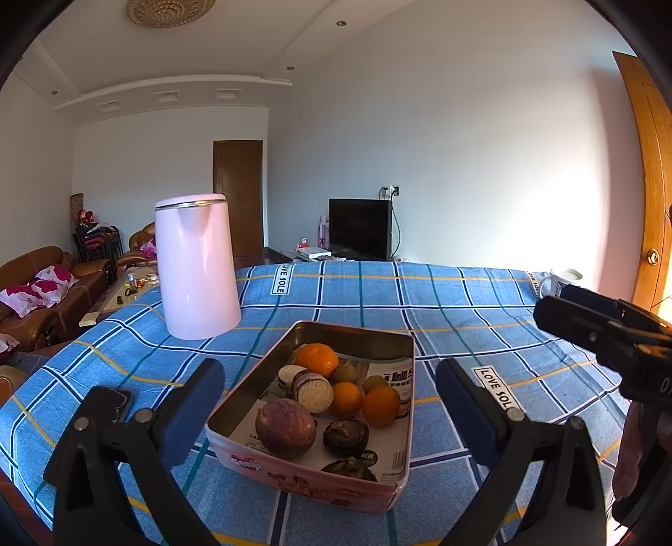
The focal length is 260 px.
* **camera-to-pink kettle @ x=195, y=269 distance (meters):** 0.33
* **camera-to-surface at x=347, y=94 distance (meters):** 1.95
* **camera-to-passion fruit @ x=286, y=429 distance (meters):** 0.16
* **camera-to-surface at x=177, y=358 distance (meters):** 0.30
